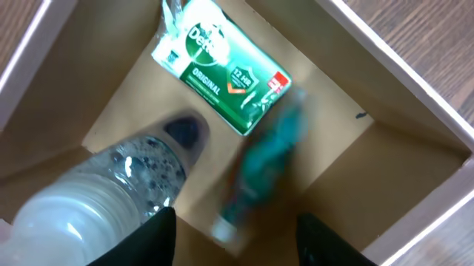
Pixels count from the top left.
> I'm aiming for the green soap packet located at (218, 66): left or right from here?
Left
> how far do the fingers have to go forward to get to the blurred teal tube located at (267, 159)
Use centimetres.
10.8cm
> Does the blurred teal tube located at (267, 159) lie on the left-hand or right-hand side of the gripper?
Right
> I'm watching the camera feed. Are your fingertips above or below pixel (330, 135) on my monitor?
Below
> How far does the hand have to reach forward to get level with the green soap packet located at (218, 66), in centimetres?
9.6cm
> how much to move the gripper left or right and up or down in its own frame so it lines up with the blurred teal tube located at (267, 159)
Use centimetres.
2.7cm to the right, 4.1cm down
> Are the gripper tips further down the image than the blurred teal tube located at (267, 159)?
Yes
